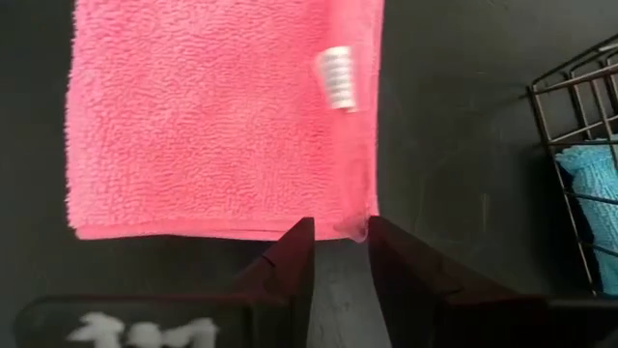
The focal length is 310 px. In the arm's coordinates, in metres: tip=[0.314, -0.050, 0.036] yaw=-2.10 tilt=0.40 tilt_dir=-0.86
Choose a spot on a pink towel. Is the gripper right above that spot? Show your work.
Pink towel: at (215, 153)
Going straight down, the gripper lands at: (323, 217)
Error right in the picture ≈ -0.049 m
Error up in the picture ≈ 0.028 m
Picture right, in the arm's axes = (cos(yaw), sin(yaw)) = (cos(-2.10), sin(-2.10)) = (-0.505, -0.863)
Picture up, in the arm's axes = (-sin(yaw), cos(yaw)) = (0.863, -0.505)
Move = error right × picture right + error up × picture up = -0.049 × (-0.505, -0.863) + 0.028 × (0.863, -0.505) = (0.049, 0.028) m
Target = tip + move = (0.314, -0.050) + (0.049, 0.028) = (0.363, -0.022) m
Length of the move = √(0.049² + 0.028²) = 0.056 m
Lined up (within 0.02 m)? 0.056 ≥ 0.02, so no
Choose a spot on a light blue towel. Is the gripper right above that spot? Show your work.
Light blue towel: at (586, 160)
Going straight down, the gripper lands at: (323, 217)
Error right in the picture ≈ 0.134 m
Error up in the picture ≈ 0.027 m
Picture right, in the arm's axes = (cos(yaw), sin(yaw)) = (cos(-2.10), sin(-2.10)) = (-0.505, -0.863)
Picture up, in the arm's axes = (-sin(yaw), cos(yaw)) = (0.863, -0.505)
Move = error right × picture right + error up × picture up = 0.134 × (-0.505, -0.863) + 0.027 × (0.863, -0.505) = (-0.044, -0.129) m
Target = tip + move = (0.314, -0.050) + (-0.044, -0.129) = (0.270, -0.179) m
Length of the move = √((-0.044)² + (-0.129)²) = 0.136 m
Lined up (within 0.02 m)? 0.136 ≥ 0.02, so no
